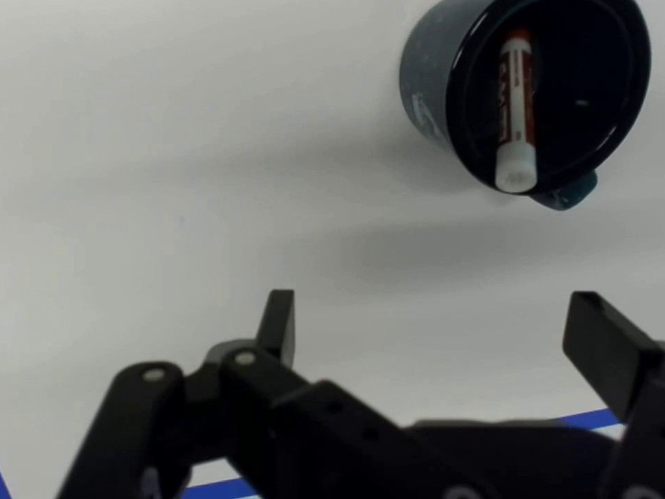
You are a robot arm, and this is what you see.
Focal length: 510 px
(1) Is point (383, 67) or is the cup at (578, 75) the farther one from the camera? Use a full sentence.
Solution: Between the cup at (578, 75) and point (383, 67), the one that lies farther from the camera is point (383, 67).
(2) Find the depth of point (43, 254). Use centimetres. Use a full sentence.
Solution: From the viewpoint of this photo, point (43, 254) is 32.1 cm away.
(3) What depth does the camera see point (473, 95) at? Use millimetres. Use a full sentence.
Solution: The depth of point (473, 95) is 278 mm.
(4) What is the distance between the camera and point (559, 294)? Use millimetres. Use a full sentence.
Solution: The estimated depth of point (559, 294) from the camera is 411 mm.
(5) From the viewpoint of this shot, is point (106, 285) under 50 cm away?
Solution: yes
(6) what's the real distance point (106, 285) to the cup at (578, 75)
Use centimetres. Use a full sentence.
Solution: The estimated distance from the cup at (578, 75) to point (106, 285) is 30.9 cm.
